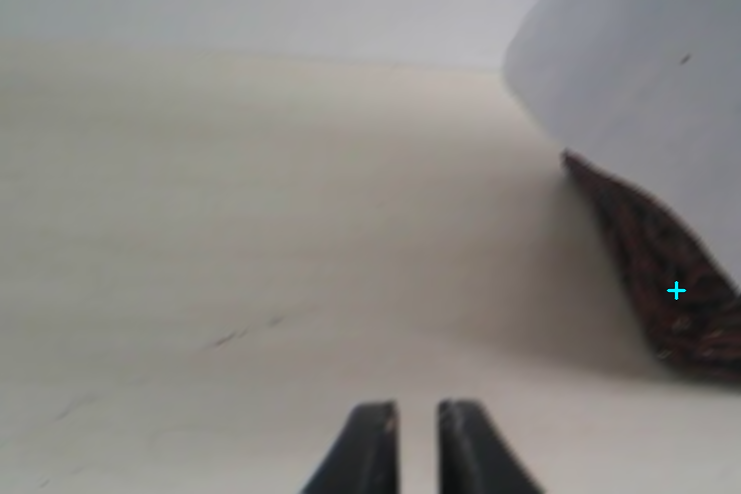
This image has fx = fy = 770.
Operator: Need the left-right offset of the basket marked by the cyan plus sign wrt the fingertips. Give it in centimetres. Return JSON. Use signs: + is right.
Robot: {"right_cm": 13.4}
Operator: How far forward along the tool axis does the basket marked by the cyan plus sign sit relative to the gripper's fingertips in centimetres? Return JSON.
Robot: {"estimate_cm": 25.9}
